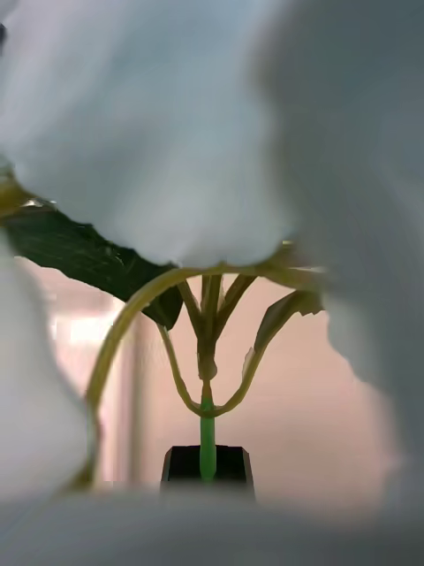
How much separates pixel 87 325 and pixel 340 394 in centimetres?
24.0

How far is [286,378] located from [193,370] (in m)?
0.083

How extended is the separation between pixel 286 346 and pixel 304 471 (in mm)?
103

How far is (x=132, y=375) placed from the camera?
0.317 metres

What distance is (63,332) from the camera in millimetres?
333

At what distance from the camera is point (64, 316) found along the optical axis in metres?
0.339

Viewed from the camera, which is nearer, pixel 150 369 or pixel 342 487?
pixel 342 487

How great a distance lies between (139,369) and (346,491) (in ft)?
0.650

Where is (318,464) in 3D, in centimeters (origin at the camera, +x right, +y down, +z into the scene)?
(8.7, 14.6, 27.7)

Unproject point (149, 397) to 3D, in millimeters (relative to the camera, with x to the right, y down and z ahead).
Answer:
(-54, 102, 308)

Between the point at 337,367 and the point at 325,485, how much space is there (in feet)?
0.311

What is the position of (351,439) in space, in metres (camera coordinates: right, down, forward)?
(0.116, 0.128, 0.283)

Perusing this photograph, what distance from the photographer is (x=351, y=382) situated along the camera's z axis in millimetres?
302

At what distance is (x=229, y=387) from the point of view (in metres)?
0.307

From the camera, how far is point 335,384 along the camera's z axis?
0.991 ft

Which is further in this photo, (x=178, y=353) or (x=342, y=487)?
(x=178, y=353)

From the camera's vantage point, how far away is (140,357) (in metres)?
0.324

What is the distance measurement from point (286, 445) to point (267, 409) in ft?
0.105

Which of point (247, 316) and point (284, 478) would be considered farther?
point (247, 316)

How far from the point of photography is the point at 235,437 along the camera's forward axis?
0.949 feet

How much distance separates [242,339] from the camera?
0.325 m
